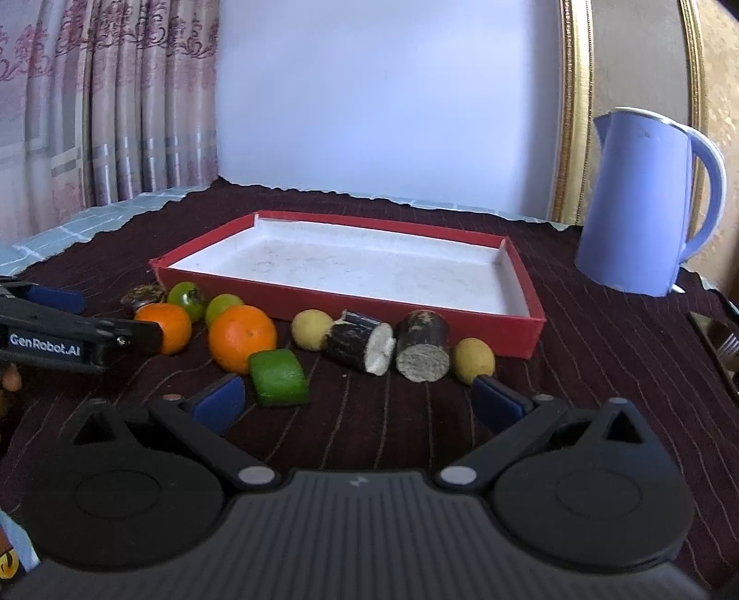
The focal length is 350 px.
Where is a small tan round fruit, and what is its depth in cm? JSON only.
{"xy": [309, 327], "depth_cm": 22.1}
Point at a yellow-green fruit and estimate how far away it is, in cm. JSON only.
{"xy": [473, 355], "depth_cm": 19.4}
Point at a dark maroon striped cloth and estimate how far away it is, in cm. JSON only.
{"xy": [606, 342], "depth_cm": 23.7}
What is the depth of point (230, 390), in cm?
11.2
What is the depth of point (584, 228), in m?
0.39
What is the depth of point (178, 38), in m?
0.89
